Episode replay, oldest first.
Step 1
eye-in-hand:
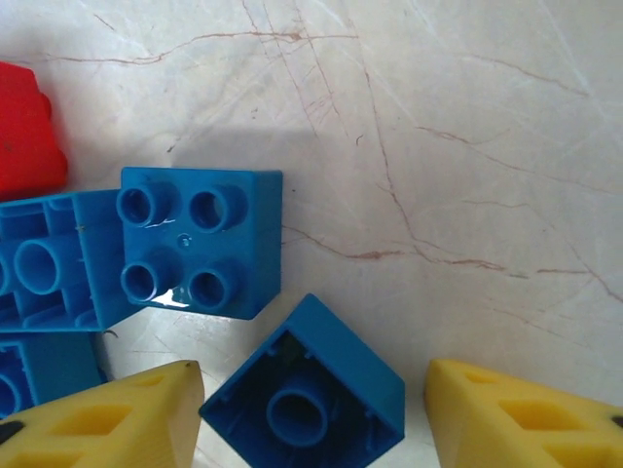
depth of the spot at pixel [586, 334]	0.082 m.
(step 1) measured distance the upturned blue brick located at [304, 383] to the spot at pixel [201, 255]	0.034 m.
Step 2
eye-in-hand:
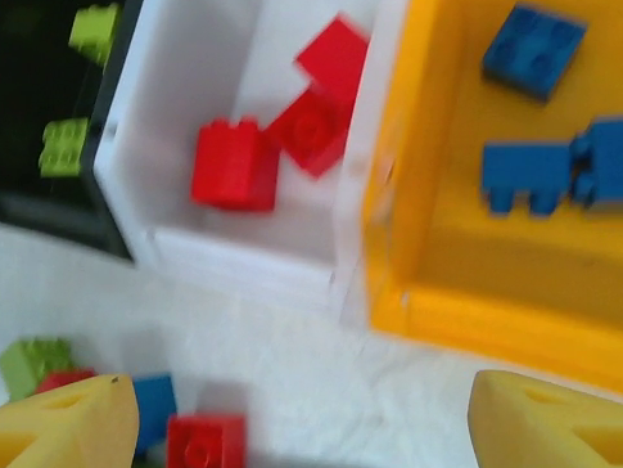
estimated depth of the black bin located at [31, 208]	0.271 m.
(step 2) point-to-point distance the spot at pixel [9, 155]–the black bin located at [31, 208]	0.045 m.
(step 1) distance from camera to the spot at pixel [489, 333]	0.087 m.
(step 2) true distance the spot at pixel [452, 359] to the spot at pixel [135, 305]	0.175 m.
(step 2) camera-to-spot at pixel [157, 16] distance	0.216 m.
